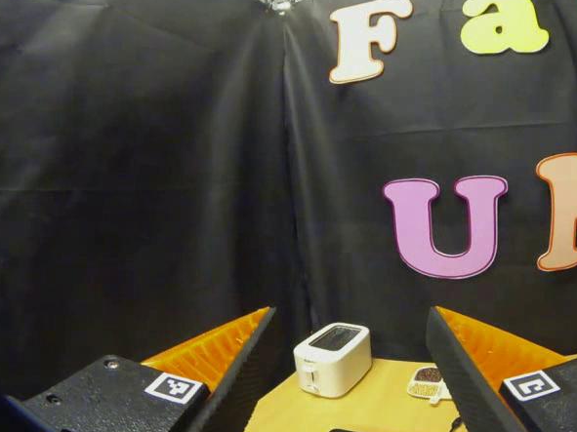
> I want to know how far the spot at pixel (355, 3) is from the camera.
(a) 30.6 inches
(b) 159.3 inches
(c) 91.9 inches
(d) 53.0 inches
(a) 30.6 inches
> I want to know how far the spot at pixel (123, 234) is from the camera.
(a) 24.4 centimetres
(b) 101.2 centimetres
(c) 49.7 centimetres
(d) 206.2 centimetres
(c) 49.7 centimetres
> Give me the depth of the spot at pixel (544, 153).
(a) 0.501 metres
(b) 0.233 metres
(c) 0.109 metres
(a) 0.501 metres
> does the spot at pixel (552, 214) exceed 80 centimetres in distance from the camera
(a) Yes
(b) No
(b) No
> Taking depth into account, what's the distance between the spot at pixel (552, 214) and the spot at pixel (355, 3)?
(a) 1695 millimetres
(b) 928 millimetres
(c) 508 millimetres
(b) 928 millimetres
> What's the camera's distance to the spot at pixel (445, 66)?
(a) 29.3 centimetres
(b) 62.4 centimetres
(b) 62.4 centimetres
